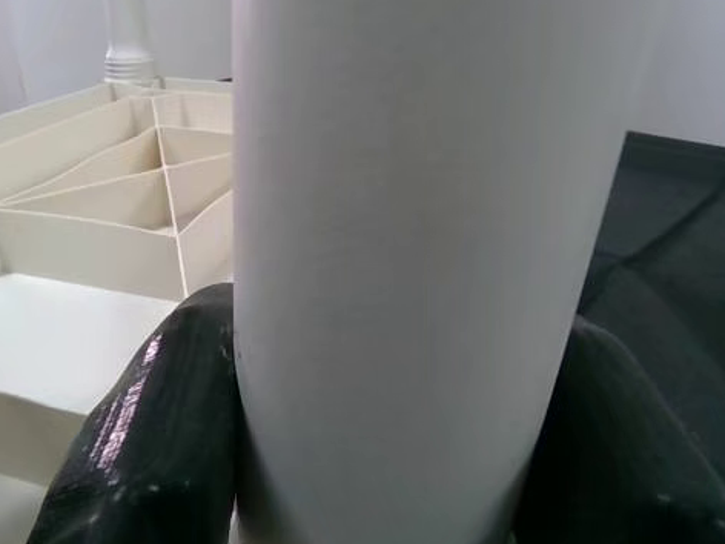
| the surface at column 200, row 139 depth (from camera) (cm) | 42.4 |
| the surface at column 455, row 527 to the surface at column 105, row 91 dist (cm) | 53.0 |
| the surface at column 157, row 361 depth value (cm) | 6.5 |
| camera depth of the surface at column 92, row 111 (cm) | 45.7 |
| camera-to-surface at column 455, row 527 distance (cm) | 6.4 |
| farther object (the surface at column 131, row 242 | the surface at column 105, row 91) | surface at column 105, row 91 |
